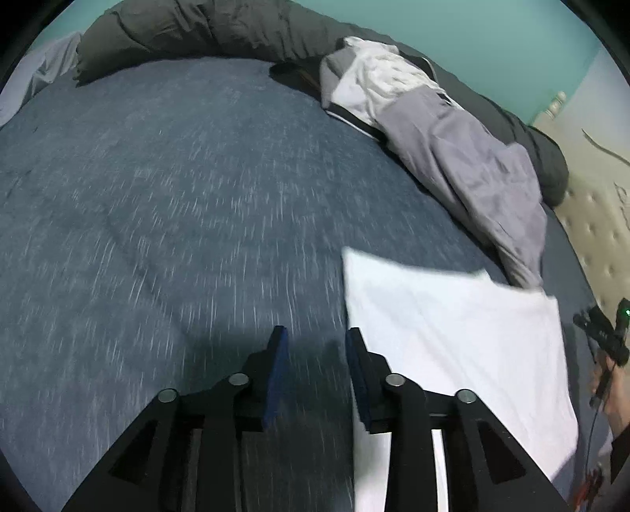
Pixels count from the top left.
[request] What's the distance from my viewpoint to point (229, 271) (cm)?
[reply] 14.4
[request] How far does point (122, 214) lie from the point of view of this shot (cm)?
[reply] 13.3
[request] Estimate the camera's range to point (230, 340). [cm]
[reply] 12.2
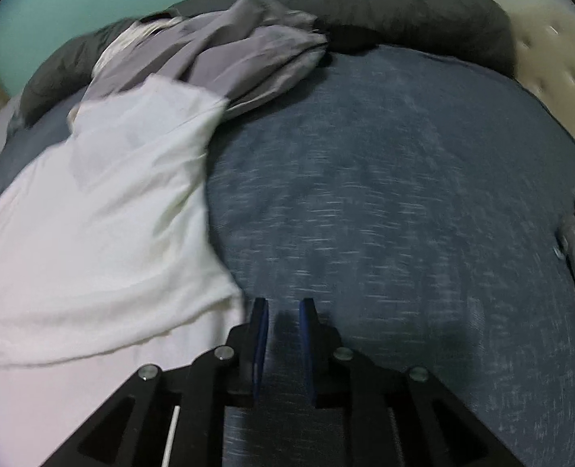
[request] What's the distance from my viewpoint to point (162, 282) (cm)?
[reply] 13.0
[request] How far does point (445, 313) lie from the point of view of this shot (cm)?
[reply] 11.5
[request] Estimate the camera's range to point (296, 355). [cm]
[reply] 11.4
